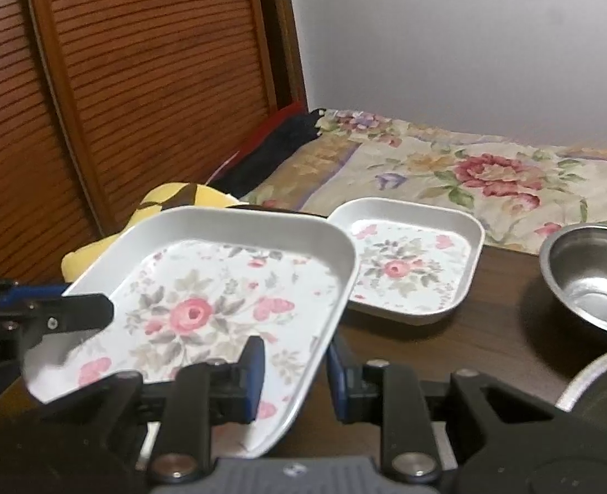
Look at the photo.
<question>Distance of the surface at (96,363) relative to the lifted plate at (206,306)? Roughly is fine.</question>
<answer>~0.06 meters.</answer>
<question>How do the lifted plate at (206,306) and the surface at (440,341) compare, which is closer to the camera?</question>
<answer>The lifted plate at (206,306).</answer>
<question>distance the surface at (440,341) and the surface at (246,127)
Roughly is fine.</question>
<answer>~1.09 meters.</answer>
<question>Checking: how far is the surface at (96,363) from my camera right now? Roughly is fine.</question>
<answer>~0.16 meters.</answer>
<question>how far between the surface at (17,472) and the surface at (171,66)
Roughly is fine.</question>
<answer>~1.05 meters.</answer>
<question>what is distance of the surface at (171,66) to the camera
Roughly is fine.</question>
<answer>~0.93 meters.</answer>
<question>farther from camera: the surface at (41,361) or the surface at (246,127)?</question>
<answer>The surface at (246,127).</answer>
